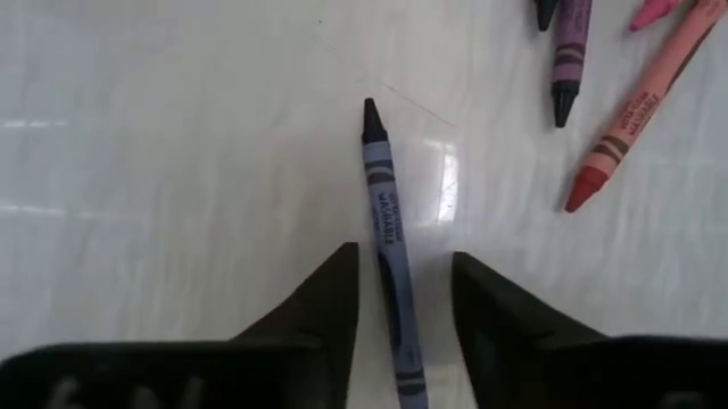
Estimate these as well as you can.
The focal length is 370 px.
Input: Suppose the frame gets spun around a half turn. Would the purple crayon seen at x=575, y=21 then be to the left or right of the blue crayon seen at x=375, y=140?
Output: left
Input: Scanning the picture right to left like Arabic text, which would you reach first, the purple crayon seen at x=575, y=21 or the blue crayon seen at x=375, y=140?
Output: the purple crayon
